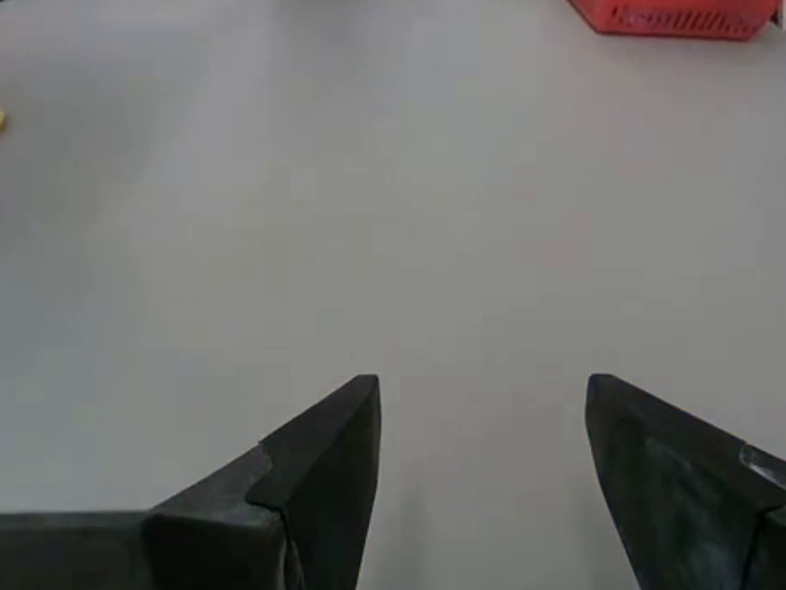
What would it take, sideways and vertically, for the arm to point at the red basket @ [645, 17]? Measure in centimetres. 13.3 centimeters to the right, then 11.2 centimeters up
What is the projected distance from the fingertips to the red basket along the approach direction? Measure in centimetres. 32.0 centimeters
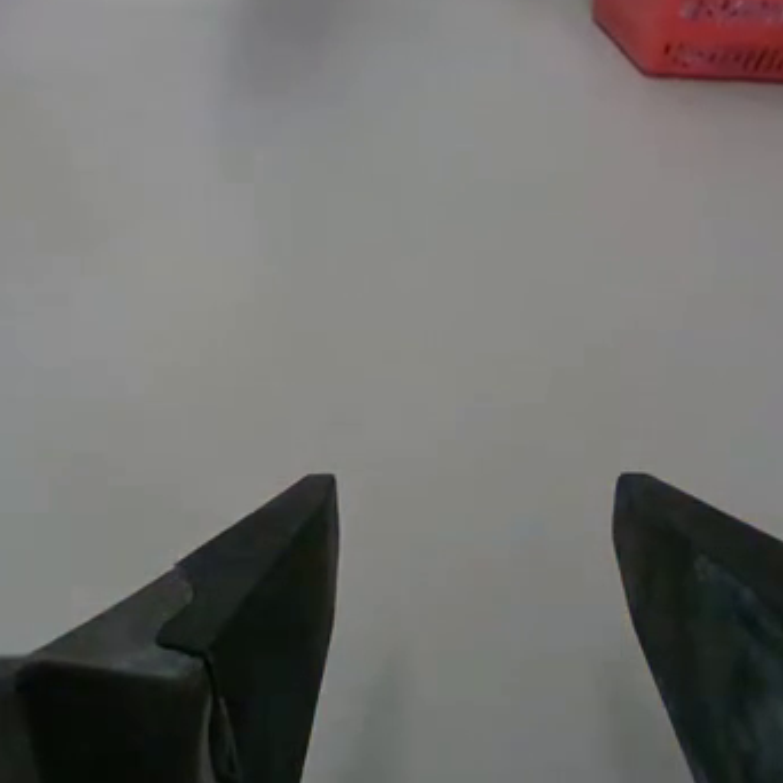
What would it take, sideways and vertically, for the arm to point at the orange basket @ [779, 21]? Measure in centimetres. 17.8 centimeters to the right, then 10.1 centimeters up
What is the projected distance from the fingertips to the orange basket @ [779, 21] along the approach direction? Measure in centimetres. 31.9 centimeters
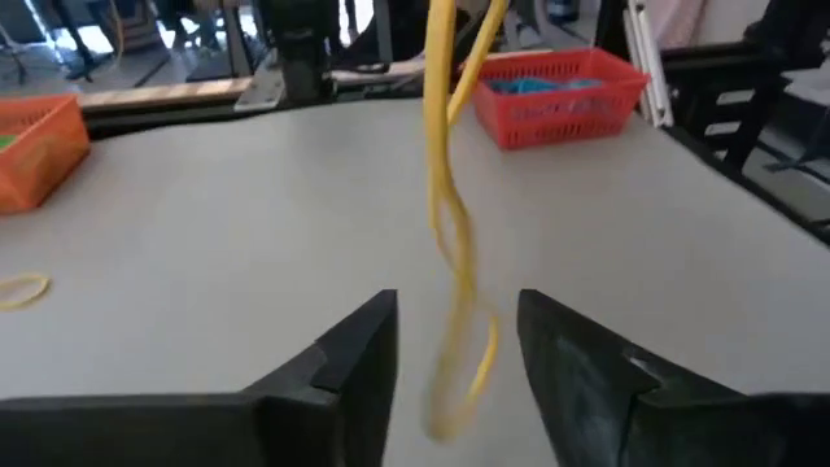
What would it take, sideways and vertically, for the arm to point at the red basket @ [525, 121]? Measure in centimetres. 8.5 centimeters to the right, then 2.5 centimeters up
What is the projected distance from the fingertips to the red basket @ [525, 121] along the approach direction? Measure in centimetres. 29.5 centimeters
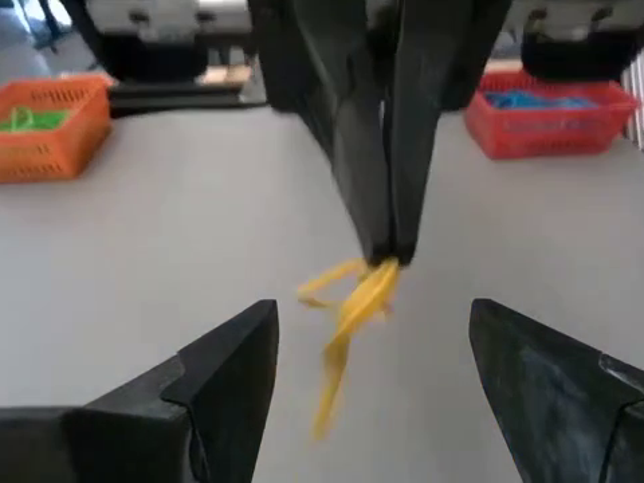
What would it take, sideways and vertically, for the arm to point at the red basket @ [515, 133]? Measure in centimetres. 16.5 centimeters to the right, then 1.5 centimeters up
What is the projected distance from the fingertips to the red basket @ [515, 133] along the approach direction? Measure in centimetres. 33.5 centimeters
